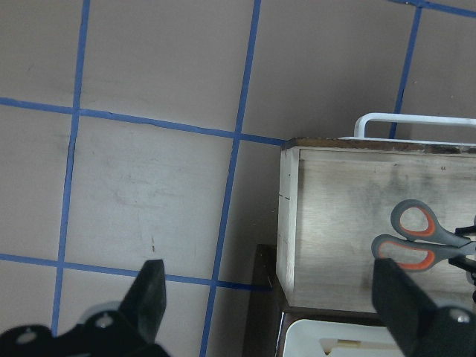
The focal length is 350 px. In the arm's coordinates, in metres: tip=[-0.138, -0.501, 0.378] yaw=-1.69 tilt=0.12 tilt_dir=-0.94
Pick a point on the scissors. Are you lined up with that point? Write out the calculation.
Scissors: at (451, 245)
Spot straight below the gripper: (235, 172)
Gap right in the image ≈ 0.220 m
Gap up in the image ≈ -0.060 m
Image right, in the arm's axes = (cos(yaw), sin(yaw)) = (cos(-1.69), sin(-1.69)) = (-0.119, -0.993)
Image up, in the arm's axes = (-sin(yaw), cos(yaw)) = (0.993, -0.119)
Move = gap right × image right + gap up × image up = 0.220 × (-0.119, -0.993) + (-0.060) × (0.993, -0.119) = (-0.086, -0.211) m
Goal = tip + move = (-0.138, -0.501) + (-0.086, -0.211) = (-0.224, -0.712) m
Distance to move = √((-0.086)² + (-0.211)²) = 0.228 m
Lined up (within 0.02 m)? 0.228 ≥ 0.02, so no
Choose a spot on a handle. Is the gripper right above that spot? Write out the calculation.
Handle: at (436, 253)
Spot straight below the gripper: (235, 172)
Gap right in the image ≈ 0.211 m
Gap up in the image ≈ -0.072 m
Image right, in the arm's axes = (cos(yaw), sin(yaw)) = (cos(-1.69), sin(-1.69)) = (-0.119, -0.993)
Image up, in the arm's axes = (-sin(yaw), cos(yaw)) = (0.993, -0.119)
Move = gap right × image right + gap up × image up = 0.211 × (-0.119, -0.993) + (-0.072) × (0.993, -0.119) = (-0.097, -0.201) m
Goal = tip + move = (-0.138, -0.501) + (-0.097, -0.201) = (-0.235, -0.702) m
Distance to move = √((-0.097)² + (-0.201)²) = 0.223 m
Lined up (within 0.02 m)? 0.223 ≥ 0.02, so no
